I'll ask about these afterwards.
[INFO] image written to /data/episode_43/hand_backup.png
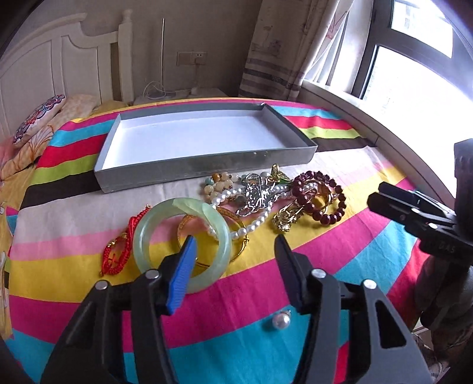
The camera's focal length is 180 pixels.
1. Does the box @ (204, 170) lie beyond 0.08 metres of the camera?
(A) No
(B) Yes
(B) Yes
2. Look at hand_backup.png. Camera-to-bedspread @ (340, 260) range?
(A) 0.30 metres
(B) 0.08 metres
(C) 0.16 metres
(C) 0.16 metres
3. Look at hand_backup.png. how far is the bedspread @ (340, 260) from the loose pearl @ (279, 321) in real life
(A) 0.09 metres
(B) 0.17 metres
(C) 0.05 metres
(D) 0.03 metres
(A) 0.09 metres
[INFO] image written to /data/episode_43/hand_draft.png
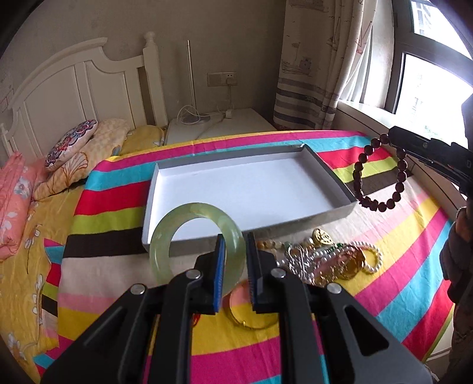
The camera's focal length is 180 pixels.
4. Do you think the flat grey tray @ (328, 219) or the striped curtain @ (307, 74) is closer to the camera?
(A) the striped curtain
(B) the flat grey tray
(B) the flat grey tray
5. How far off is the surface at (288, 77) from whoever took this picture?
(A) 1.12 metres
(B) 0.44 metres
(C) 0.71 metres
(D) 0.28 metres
(C) 0.71 metres
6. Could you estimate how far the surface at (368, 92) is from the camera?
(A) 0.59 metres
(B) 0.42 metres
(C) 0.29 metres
(A) 0.59 metres
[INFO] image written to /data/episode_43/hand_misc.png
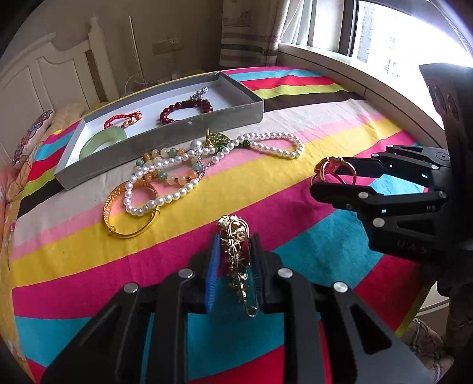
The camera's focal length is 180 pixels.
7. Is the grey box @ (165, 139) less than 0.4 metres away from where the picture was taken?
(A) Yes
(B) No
(A) Yes
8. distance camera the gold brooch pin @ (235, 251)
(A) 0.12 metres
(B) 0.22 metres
(A) 0.12 metres
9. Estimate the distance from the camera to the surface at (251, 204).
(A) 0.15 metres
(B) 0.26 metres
(A) 0.15 metres
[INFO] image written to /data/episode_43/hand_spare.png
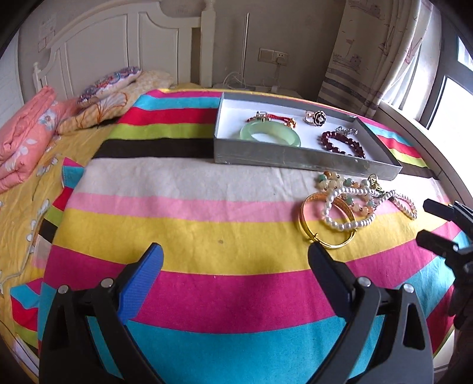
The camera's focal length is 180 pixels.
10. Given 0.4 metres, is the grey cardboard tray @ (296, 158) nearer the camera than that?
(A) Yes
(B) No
(A) Yes
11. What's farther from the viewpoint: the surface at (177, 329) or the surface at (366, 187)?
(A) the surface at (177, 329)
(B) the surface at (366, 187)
(B) the surface at (366, 187)
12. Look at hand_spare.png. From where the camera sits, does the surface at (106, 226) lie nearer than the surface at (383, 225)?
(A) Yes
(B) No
(A) Yes
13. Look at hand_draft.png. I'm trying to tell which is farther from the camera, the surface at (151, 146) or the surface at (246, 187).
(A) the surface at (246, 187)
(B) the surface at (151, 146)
(B) the surface at (151, 146)
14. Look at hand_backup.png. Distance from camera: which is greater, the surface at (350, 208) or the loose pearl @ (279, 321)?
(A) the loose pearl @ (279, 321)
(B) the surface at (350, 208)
(B) the surface at (350, 208)
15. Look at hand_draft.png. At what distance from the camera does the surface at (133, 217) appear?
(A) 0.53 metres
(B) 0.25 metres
(B) 0.25 metres
